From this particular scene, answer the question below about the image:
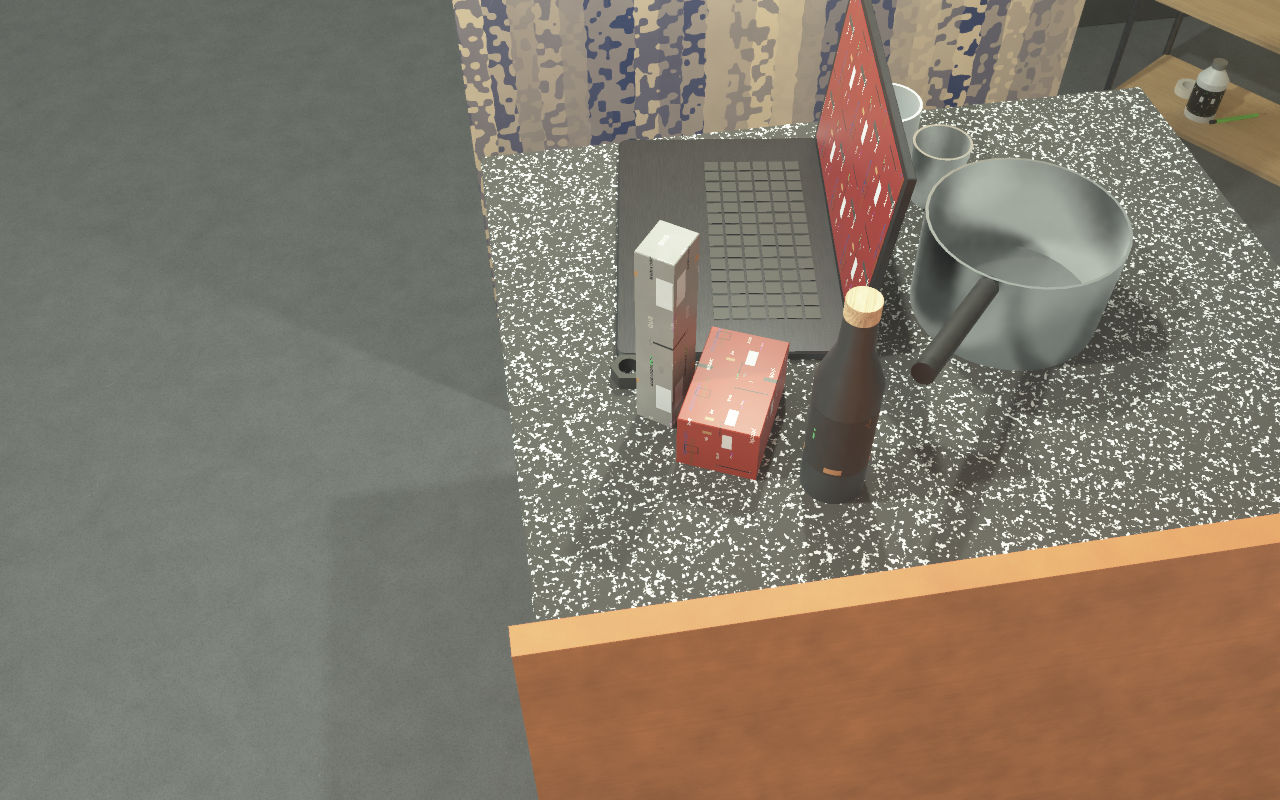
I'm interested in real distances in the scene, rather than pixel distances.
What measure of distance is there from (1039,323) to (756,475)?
31.4 cm

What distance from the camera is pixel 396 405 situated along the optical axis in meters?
2.097

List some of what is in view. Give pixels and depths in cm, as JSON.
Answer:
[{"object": "box", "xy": [665, 320], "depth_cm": 102.8}, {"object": "bottle", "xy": [845, 404], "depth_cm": 96.9}]

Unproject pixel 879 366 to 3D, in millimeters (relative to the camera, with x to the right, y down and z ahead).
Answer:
(198, -28, 966)

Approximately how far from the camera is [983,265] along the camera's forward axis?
127.7 cm

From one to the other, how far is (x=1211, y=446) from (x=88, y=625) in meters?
1.588

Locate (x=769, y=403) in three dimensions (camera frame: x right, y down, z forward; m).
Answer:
(0.118, 0.003, 1.069)

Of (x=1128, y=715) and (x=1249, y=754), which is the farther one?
(x=1249, y=754)

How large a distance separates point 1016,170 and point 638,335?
0.468 meters

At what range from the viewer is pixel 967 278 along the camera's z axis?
112.0 cm

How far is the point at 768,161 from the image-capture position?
1389mm

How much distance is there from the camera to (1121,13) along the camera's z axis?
2877mm

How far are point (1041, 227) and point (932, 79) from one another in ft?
1.654

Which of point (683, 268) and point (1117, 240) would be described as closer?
point (683, 268)

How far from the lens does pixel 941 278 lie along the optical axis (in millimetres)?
1152

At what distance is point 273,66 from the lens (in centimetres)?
281.4

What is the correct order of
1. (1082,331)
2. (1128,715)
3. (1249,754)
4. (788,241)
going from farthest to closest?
(788,241), (1082,331), (1249,754), (1128,715)

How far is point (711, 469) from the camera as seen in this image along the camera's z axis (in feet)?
3.604
